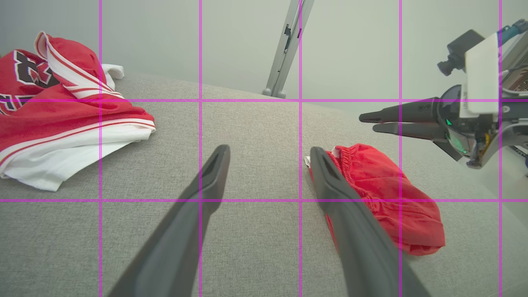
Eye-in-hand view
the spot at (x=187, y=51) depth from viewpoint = 29.0 in
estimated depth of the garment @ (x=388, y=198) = 10.1 in
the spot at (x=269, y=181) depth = 11.0 in
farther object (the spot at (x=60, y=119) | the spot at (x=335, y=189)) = The spot at (x=60, y=119)
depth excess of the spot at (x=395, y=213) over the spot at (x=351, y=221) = 6.9 in
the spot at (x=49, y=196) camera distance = 7.5 in
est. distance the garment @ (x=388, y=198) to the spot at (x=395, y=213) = 0.8 in
